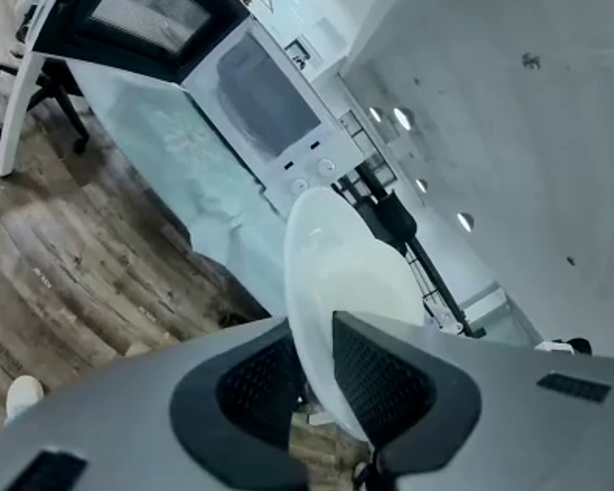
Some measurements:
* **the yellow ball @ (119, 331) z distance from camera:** Yellow ball not found.
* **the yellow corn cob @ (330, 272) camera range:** Not in frame.
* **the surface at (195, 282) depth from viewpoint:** 113 cm.
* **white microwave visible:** Yes.
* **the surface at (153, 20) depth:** 24 cm.
